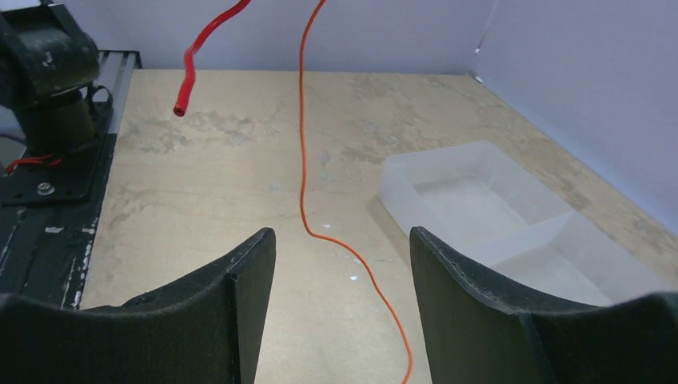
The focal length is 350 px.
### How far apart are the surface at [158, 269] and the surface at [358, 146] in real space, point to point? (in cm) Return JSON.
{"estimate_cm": 30.8}

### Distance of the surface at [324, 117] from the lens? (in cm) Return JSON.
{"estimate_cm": 56.3}

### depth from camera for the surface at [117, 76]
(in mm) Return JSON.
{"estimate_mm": 554}

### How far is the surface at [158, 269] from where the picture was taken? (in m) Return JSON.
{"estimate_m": 0.314}

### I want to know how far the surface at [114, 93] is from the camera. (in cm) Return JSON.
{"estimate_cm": 51.5}

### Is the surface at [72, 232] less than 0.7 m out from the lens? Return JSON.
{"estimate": true}

